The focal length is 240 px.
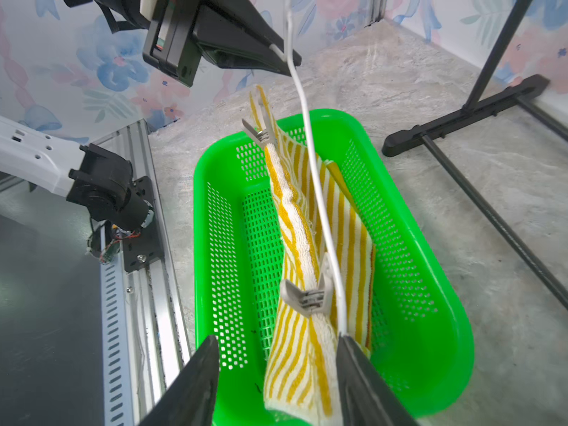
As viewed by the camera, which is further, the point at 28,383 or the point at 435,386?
the point at 28,383

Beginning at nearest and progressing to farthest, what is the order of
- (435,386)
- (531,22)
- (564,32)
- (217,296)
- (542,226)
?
(435,386)
(217,296)
(542,226)
(564,32)
(531,22)

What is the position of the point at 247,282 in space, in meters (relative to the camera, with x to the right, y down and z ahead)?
(-0.056, 0.098, 0.363)

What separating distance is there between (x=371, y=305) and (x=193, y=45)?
12.51 inches

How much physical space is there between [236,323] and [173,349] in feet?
0.385

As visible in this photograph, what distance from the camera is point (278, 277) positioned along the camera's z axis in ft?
1.184

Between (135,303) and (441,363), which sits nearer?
(441,363)

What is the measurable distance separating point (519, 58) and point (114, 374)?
0.869m

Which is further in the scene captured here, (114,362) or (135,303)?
(135,303)

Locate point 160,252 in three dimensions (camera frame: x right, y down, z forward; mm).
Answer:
(-216, 65, 418)

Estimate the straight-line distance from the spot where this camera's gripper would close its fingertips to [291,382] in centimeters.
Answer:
15.8

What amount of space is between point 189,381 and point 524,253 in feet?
1.395

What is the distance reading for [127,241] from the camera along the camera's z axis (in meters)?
0.438

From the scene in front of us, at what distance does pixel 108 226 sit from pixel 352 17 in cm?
81.1

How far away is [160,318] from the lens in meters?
0.371

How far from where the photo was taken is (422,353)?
249mm

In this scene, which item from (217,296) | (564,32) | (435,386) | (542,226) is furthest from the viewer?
(564,32)

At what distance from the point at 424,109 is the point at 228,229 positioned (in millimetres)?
443

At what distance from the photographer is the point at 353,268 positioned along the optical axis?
12.43 inches

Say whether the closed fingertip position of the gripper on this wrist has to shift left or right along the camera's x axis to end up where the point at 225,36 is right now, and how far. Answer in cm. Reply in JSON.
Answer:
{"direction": "left", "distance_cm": 4.2}

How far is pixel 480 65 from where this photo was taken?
0.520 meters

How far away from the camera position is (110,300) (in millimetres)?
399

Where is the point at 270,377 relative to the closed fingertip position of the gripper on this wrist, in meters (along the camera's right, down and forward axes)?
(-0.014, 0.105, 0.147)

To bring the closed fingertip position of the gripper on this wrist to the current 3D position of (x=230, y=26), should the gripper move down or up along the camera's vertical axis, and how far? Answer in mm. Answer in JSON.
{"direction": "up", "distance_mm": 173}

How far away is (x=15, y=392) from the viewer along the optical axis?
354mm

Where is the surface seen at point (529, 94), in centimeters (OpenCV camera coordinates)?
(45.2, -20.4, 44.3)

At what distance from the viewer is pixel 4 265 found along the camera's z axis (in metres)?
0.478
